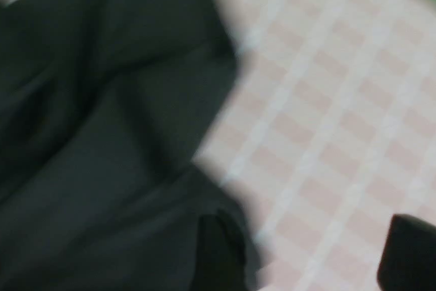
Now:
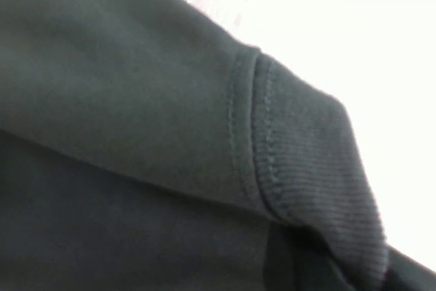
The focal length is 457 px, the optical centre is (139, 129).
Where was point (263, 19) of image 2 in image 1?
out of view
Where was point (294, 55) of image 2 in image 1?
out of view
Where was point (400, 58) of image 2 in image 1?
out of view
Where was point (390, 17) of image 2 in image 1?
out of view
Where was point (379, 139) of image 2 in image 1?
out of view
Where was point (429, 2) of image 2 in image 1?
out of view
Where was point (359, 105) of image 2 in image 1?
out of view
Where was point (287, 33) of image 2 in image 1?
out of view
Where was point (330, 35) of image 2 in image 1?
out of view
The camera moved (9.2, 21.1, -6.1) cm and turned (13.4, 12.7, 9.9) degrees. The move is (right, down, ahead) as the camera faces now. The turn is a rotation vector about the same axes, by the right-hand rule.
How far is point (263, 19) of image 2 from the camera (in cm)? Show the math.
In image 1: out of view, so can't triangulate
Estimated depth ≈ 51.4 cm
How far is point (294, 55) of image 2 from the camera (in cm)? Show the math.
In image 1: out of view, so can't triangulate
Estimated depth ≈ 50.5 cm
